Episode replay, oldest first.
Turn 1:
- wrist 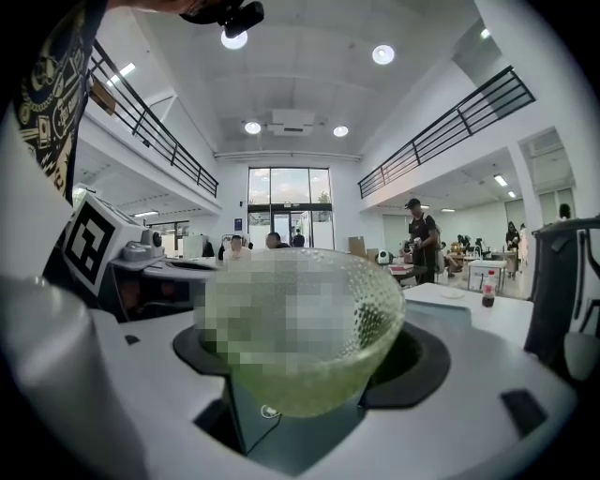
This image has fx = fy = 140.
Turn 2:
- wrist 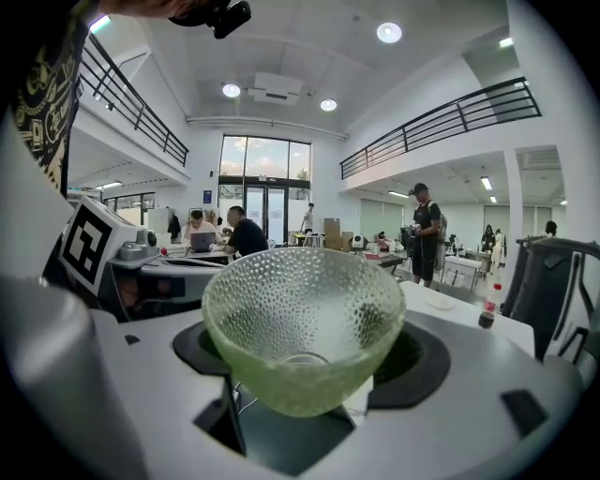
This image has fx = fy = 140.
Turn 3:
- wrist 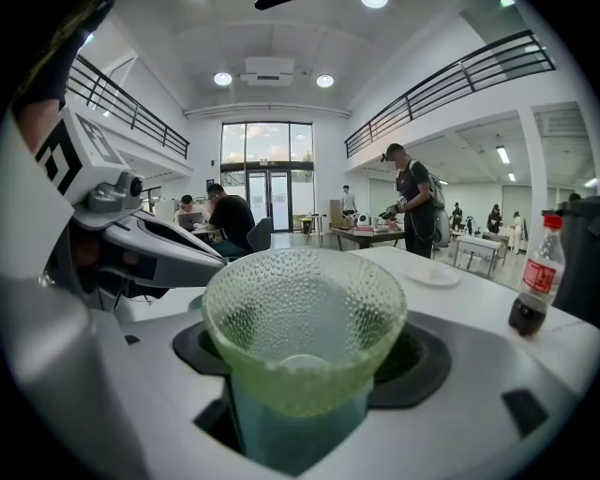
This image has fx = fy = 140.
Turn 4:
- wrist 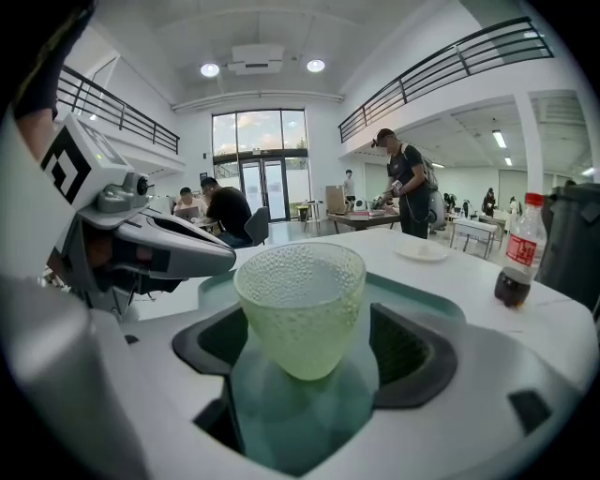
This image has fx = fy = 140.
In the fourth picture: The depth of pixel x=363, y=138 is 3.41 meters.
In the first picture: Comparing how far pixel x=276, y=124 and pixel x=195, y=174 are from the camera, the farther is pixel x=276, y=124.
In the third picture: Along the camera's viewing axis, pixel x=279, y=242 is 4.18 meters out.
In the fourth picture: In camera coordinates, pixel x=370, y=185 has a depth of 5.48 meters.
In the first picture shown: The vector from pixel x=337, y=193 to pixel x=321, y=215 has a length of 1.17 meters.
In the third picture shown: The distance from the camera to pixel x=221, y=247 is 1.43 meters.
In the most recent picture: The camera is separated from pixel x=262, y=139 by 4.45 meters.
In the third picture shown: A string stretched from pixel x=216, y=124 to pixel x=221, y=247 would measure 5.49 meters.
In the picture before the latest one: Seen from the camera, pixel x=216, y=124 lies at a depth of 3.91 meters.
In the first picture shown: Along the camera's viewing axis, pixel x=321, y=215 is 5.89 meters out.
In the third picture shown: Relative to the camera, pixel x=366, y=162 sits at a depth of 3.85 meters.
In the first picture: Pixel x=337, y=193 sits 5.76 meters from the camera.
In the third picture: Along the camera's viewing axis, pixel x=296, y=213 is 5.40 meters out.
